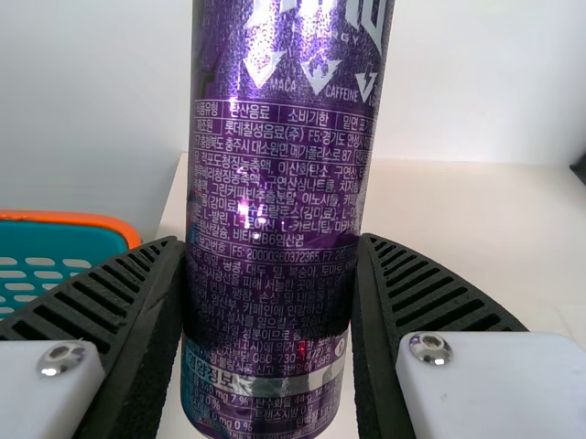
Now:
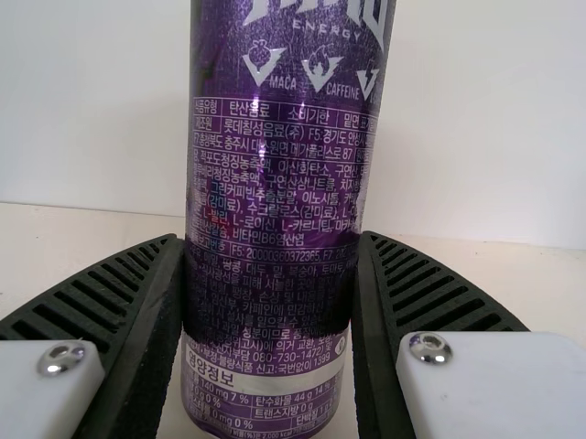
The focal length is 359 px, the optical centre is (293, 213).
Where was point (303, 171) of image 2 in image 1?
moved
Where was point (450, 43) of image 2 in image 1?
[416, 60]
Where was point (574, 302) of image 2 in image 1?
[487, 194]
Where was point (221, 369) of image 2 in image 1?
moved
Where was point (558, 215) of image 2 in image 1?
[492, 145]
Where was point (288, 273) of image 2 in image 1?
moved
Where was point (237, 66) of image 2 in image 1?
moved
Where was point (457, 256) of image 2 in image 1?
[426, 172]
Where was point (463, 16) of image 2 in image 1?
[422, 47]
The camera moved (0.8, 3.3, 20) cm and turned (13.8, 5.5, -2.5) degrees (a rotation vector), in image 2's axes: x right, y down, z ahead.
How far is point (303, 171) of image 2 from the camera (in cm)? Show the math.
In image 1: it moved, so can't triangulate
Depth ≈ 8.8 cm
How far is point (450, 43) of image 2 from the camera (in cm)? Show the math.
In image 1: (416, 60)
Lens distortion: small
Without the rotation = (416, 60) rotated by (-13.8, -5.5, 2.5) degrees = (376, 161)
Parallax in y = 161 − 43 = 118 px
Pixels from centre = 161 − 213 = -52 px
Depth = (focal length × move down − pixels from centre × move ahead) / parallax = (359 × 3.3 − (-52) × 20) / 118 = (1184.7 − (-1040)) / 118 = 2224.7 / 118 = 18.9 cm
